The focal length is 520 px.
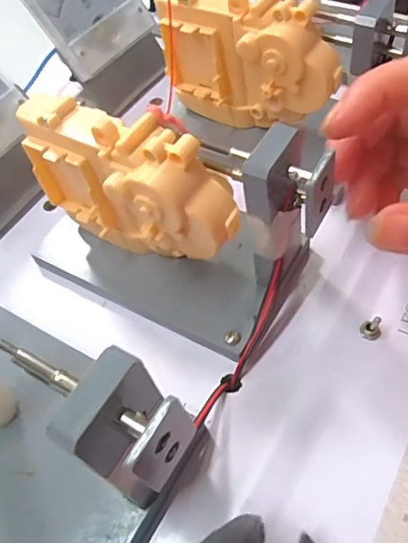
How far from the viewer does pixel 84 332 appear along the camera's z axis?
0.245 metres

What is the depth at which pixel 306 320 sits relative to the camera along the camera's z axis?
22.8cm

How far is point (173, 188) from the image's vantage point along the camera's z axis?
18.8 centimetres

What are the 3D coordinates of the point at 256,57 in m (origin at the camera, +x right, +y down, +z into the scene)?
(0.025, -0.101, 0.238)

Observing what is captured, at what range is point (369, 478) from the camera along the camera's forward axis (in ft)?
0.624

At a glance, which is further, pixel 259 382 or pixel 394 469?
pixel 259 382

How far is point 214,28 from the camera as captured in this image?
25.0 cm

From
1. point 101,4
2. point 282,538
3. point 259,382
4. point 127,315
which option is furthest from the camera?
point 101,4

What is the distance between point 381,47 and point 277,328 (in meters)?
0.140

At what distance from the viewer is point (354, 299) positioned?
0.759 feet

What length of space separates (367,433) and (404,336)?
4.6cm

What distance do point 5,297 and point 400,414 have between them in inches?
7.46

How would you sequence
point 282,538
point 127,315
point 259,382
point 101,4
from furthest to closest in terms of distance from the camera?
point 101,4 → point 127,315 → point 259,382 → point 282,538

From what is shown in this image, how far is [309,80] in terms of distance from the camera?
0.780 feet

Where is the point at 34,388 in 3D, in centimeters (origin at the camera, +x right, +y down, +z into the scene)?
(-7.0, 4.8, 22.5)

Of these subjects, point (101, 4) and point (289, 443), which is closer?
point (289, 443)

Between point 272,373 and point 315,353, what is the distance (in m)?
0.020

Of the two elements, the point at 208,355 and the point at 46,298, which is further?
the point at 46,298

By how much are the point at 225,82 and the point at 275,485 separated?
0.195 m

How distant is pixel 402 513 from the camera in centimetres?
18.2

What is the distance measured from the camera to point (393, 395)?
7.98 inches

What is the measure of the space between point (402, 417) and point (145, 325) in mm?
117

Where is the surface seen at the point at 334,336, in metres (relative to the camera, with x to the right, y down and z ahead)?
(0.057, 0.028, 0.222)
